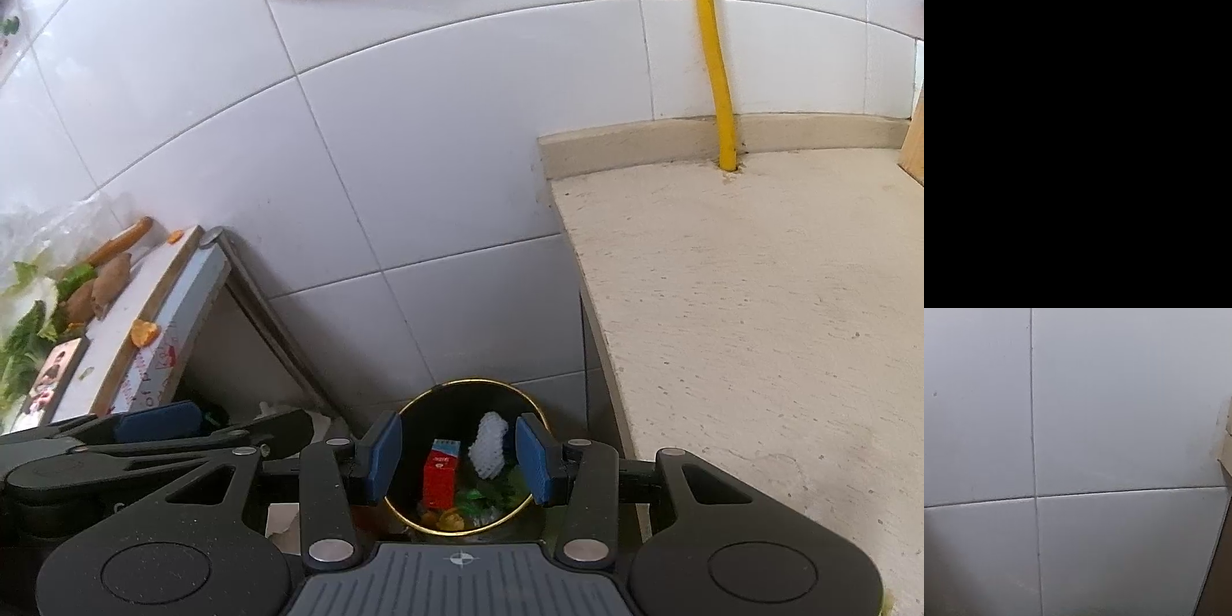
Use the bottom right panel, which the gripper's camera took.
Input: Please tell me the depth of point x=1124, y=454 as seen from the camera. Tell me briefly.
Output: 42.7 centimetres, roughly.
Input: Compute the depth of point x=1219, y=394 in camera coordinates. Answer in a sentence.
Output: It's 40.8 centimetres away.
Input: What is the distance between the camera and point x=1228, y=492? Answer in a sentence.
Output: I'd say 47.5 centimetres.
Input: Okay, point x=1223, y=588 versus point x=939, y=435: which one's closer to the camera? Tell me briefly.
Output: Going with point x=939, y=435.
